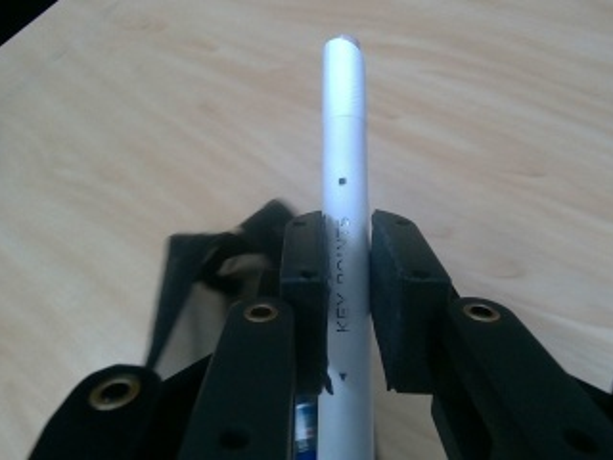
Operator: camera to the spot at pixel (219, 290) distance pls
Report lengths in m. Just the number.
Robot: 0.246
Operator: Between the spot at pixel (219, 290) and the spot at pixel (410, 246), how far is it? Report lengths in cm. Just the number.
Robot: 17.7
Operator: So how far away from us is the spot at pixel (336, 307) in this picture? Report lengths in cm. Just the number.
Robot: 9.5
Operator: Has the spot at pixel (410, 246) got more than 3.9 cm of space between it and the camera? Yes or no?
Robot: Yes
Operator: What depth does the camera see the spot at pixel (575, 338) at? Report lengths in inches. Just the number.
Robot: 8.0
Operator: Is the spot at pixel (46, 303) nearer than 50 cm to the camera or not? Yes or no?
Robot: Yes
